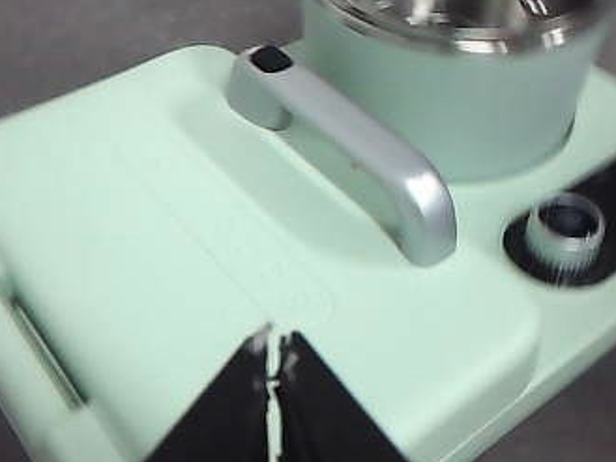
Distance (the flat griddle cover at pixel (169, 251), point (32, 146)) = 10.3 cm
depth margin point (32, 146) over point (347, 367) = 8.8 cm
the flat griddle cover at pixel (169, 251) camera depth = 36.6 cm
